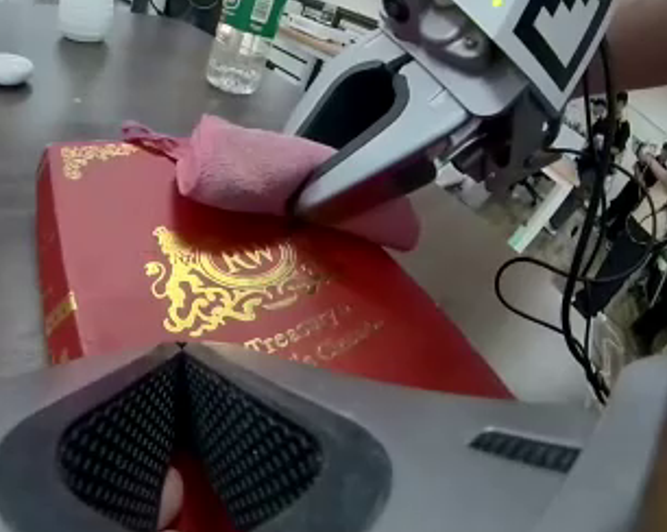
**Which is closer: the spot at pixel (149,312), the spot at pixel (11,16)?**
spot at pixel (149,312)

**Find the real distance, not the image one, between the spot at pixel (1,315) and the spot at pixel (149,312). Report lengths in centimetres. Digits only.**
8.4

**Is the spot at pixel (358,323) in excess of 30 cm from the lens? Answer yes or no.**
No

